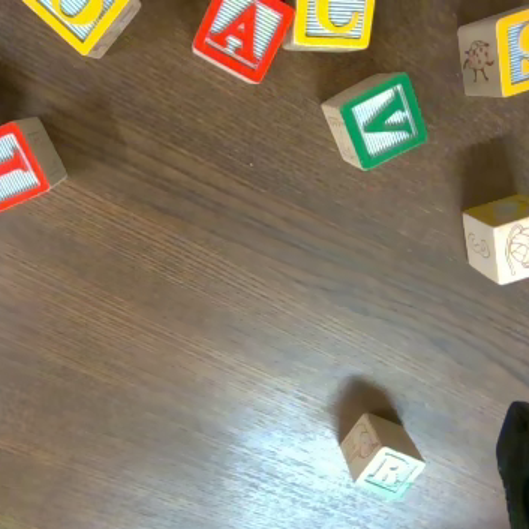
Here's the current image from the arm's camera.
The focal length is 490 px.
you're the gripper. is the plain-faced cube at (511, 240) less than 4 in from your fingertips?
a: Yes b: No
b
